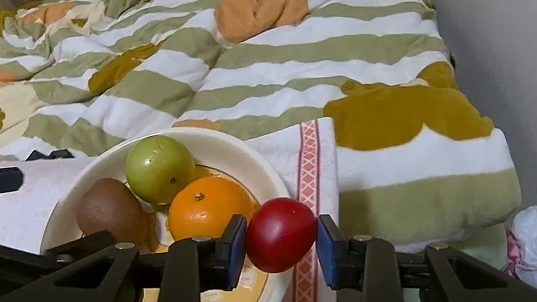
Q1. Suppose the robot picks up the small red tomato @ (x=280, y=235), then the green apple. Which way does its hand move between the picks, right or left?
A1. left

Q2. With a dark bar growing down from the image's top, would the green apple stay uncovered longer than the small red tomato @ (x=280, y=235)?
A2. no

Q3. Is the list [the green apple, the small red tomato @ (x=280, y=235)] already sorted by image x from smallest to largest, with x growing rightward?
A3. yes

